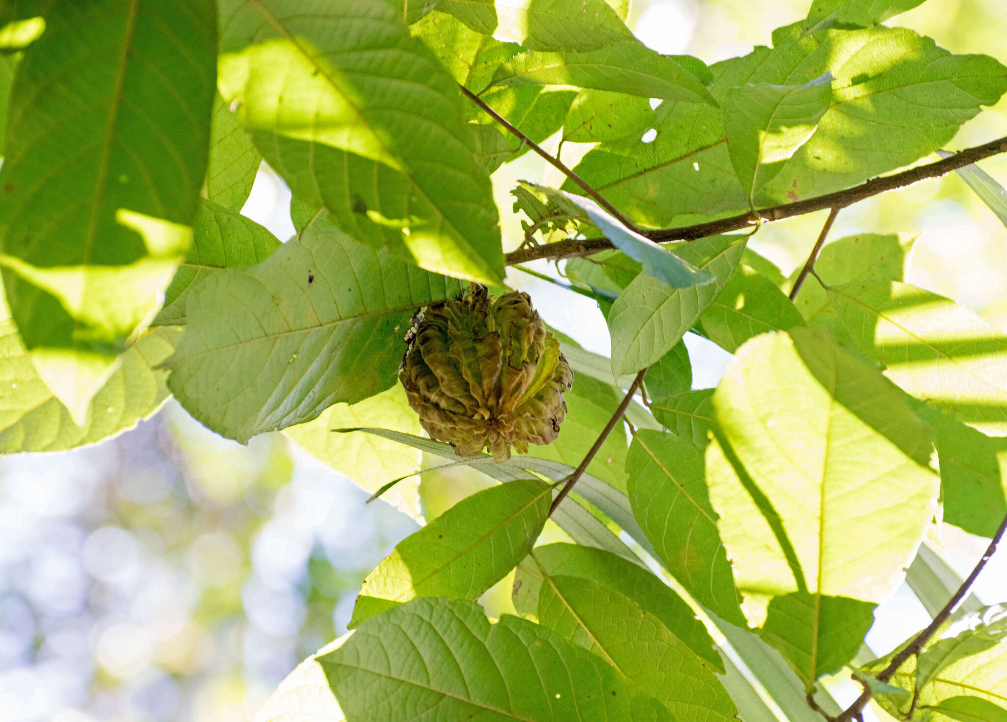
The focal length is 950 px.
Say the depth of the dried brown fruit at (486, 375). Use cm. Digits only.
34.7

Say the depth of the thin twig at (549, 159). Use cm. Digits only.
35.6

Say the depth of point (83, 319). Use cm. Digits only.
19.9

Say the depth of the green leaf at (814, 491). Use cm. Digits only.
25.8

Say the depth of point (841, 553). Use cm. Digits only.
26.0

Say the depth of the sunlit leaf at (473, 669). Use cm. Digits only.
29.5

